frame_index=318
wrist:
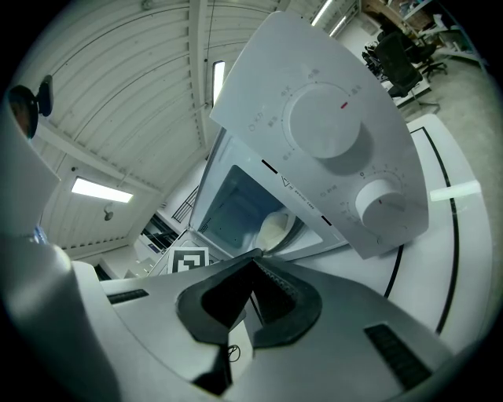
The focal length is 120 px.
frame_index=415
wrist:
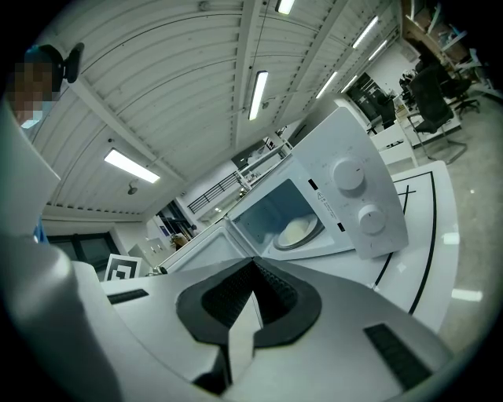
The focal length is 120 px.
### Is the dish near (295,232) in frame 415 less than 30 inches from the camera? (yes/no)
Yes

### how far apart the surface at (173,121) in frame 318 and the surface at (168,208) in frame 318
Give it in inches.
134.2 inches

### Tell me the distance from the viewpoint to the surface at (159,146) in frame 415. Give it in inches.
68.2 inches

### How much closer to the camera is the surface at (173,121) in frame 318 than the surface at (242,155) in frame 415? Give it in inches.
78.1 inches

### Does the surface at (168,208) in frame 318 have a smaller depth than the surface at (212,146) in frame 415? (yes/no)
No

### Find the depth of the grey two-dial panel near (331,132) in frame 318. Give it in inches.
1.9 inches

